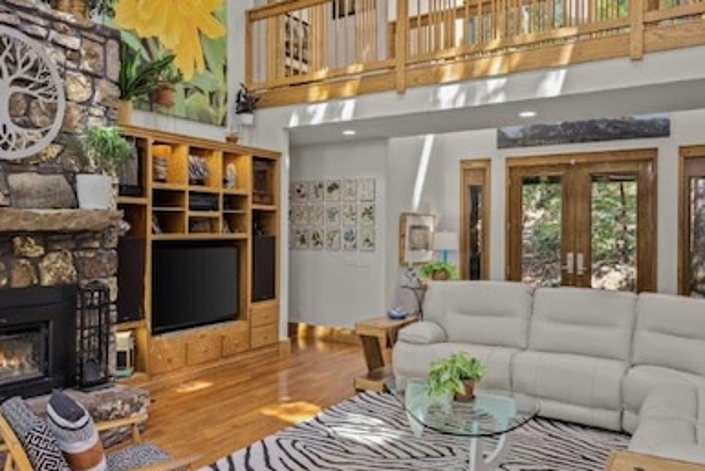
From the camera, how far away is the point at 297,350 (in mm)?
6839

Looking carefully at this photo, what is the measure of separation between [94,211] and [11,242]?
54 centimetres

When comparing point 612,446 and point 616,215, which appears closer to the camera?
point 612,446

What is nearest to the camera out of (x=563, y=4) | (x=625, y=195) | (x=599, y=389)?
(x=599, y=389)

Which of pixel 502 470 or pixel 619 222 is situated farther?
pixel 619 222

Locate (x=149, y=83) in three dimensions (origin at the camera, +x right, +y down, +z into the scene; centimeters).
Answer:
(-178, -133, 527)

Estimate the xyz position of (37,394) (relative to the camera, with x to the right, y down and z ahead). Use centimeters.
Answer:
(-206, 104, 388)

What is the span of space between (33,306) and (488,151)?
569cm

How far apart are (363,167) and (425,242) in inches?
46.4

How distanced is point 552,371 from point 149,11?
187 inches

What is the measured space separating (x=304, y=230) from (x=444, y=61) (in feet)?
10.5

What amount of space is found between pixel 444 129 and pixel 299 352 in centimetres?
289

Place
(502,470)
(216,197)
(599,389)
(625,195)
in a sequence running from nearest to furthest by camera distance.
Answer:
(502,470)
(599,389)
(216,197)
(625,195)

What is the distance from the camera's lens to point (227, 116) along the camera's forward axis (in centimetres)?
667

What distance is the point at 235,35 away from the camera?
6.78m

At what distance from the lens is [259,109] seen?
267 inches

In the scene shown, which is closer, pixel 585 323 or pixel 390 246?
pixel 585 323

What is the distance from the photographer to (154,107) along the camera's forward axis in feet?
19.0

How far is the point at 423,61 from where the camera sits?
18.3 feet

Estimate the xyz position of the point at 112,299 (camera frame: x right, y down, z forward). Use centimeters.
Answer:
(-179, 48, 445)

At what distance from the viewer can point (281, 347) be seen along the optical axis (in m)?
6.78

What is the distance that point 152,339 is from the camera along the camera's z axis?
5.31 m

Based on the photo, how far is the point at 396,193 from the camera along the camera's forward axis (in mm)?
7332
